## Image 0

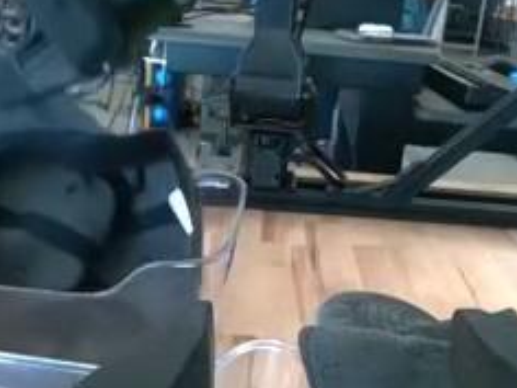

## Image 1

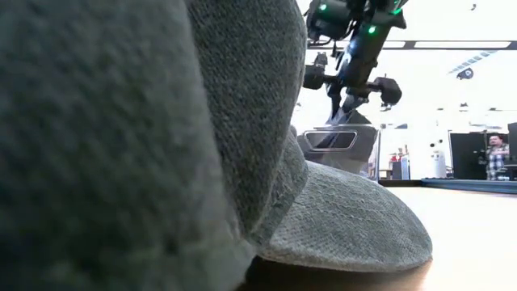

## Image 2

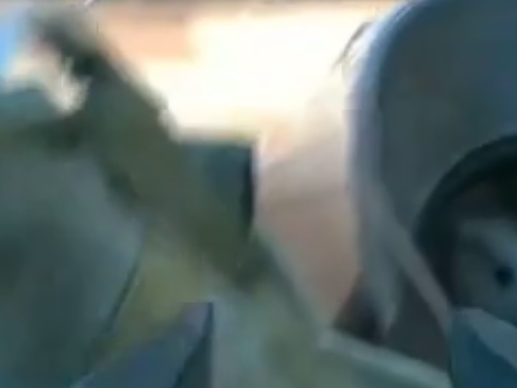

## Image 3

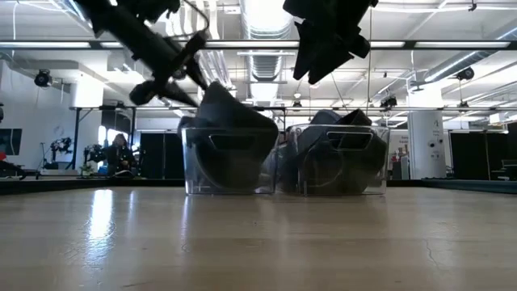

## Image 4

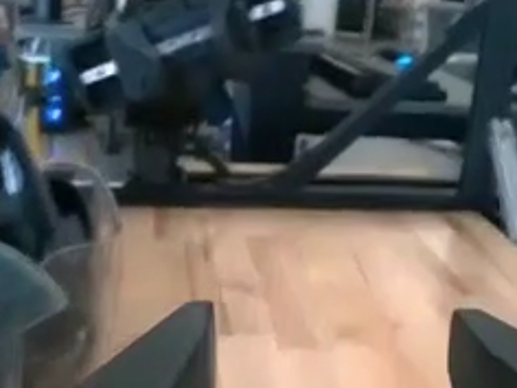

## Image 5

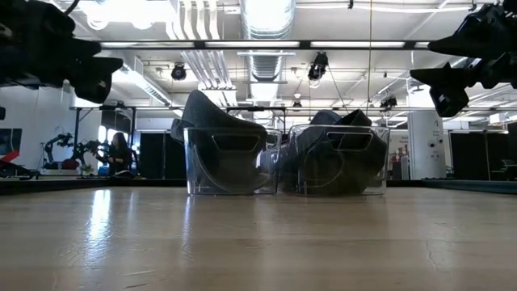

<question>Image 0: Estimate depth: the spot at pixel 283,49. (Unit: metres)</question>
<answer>0.721</answer>
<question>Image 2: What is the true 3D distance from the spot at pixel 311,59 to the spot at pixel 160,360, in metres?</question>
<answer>0.372</answer>
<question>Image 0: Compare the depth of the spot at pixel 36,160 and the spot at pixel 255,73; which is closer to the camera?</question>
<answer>spot at pixel 36,160</answer>
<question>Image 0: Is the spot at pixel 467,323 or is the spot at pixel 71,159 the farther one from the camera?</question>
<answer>spot at pixel 71,159</answer>
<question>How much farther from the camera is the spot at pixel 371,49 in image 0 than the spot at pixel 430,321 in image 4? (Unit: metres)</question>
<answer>0.747</answer>
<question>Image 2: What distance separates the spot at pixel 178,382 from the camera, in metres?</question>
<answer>0.077</answer>
